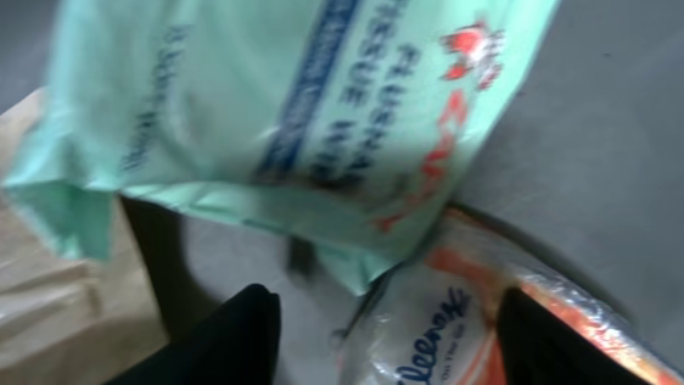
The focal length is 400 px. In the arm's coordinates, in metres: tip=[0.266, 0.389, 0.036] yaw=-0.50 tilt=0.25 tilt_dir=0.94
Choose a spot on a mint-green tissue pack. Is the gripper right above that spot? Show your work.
Mint-green tissue pack: at (298, 79)
Spot straight below the gripper: (382, 301)
Error right in the picture ~ -0.013 m
Error up in the picture ~ 0.053 m
Picture right, in the arm's axes = (cos(yaw), sin(yaw)) = (cos(-0.50), sin(-0.50)) = (0.878, -0.479)
Picture up, in the arm's axes = (-sin(yaw), cos(yaw)) = (0.479, 0.878)
Move = error right * picture right + error up * picture up = -0.013 * (0.878, -0.479) + 0.053 * (0.479, 0.878) = (0.014, 0.053) m
New position = tip + move = (0.266, 0.389) + (0.014, 0.053) = (0.280, 0.442) m
Distance to move = sqrt(0.014**2 + 0.053**2) = 0.055 m
Lined up (within 0.02 m)? 0.055 >= 0.02, so no
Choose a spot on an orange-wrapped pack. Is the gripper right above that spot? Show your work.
Orange-wrapped pack: at (482, 312)
Spot straight below the gripper: (382, 301)
Error right in the picture ~ 0.026 m
Error up in the picture ~ -0.003 m
Picture right, in the arm's axes = (cos(yaw), sin(yaw)) = (cos(-0.50), sin(-0.50)) = (0.878, -0.479)
Picture up, in the arm's axes = (-sin(yaw), cos(yaw)) = (0.479, 0.878)
Move = error right * picture right + error up * picture up = 0.026 * (0.878, -0.479) + (-0.003) * (0.479, 0.878) = (0.021, -0.015) m
New position = tip + move = (0.266, 0.389) + (0.021, -0.015) = (0.287, 0.374) m
Distance to move = sqrt(0.021**2 + (-0.015)**2) = 0.026 m
Lined up (within 0.02 m)? 0.026 >= 0.02, so no
